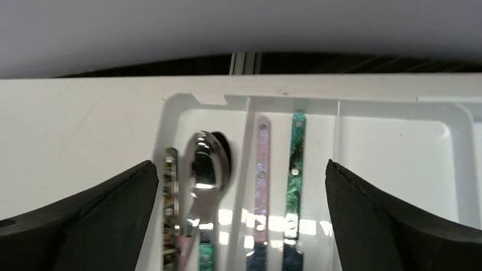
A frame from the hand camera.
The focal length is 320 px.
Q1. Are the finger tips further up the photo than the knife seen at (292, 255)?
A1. yes

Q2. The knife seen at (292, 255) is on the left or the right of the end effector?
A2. right

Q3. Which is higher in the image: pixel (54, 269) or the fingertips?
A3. the fingertips

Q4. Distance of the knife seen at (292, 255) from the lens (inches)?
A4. 10.3

